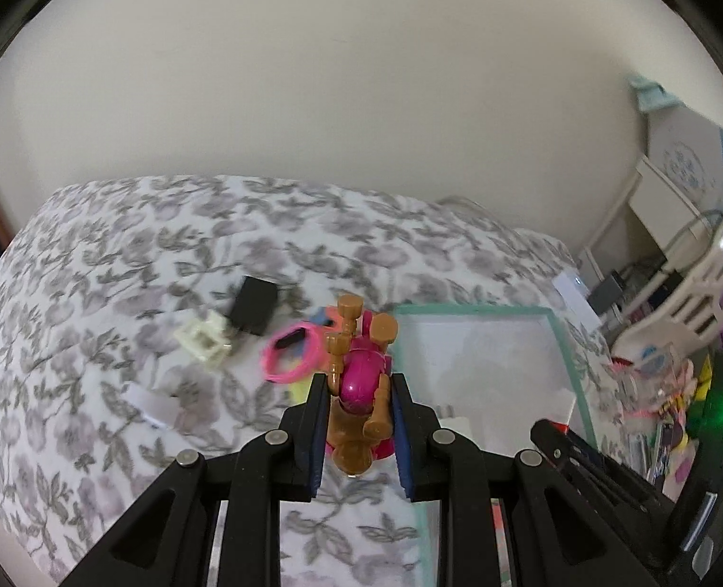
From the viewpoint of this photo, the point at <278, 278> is 332 mm away.
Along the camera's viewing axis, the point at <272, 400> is 247 mm out.
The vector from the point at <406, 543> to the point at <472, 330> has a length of 244 mm.
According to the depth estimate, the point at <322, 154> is 458 mm from the camera.
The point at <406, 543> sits 180 mm from the camera.
